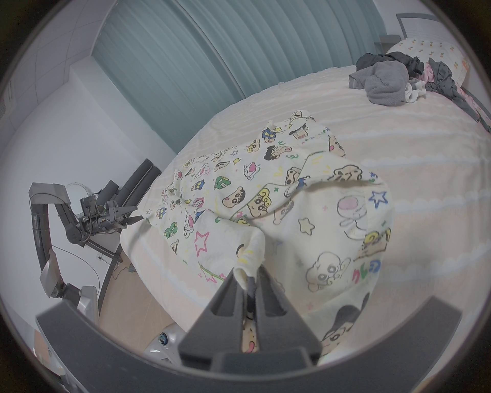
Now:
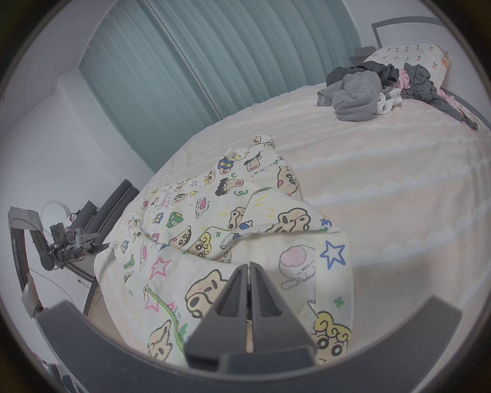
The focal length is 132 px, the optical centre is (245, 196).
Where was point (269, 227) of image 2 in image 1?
[330, 178]
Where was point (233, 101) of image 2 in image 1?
[257, 80]
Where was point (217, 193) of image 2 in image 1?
[266, 158]
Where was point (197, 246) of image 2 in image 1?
[256, 201]
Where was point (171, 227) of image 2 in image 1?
[221, 189]
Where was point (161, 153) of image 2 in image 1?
[182, 133]
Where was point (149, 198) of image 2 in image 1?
[183, 169]
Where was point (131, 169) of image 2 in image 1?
[152, 149]
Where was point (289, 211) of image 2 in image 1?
[343, 167]
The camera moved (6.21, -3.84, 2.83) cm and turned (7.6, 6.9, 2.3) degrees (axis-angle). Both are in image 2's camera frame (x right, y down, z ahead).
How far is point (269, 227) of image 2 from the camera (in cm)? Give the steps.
Same point in image 1: (330, 178)
Lens distortion: too large to triangulate
Depth ≈ 13.4 cm
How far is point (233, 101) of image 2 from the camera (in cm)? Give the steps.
Same point in image 1: (257, 80)
Lens distortion: too large to triangulate
Depth ≈ 119.9 cm
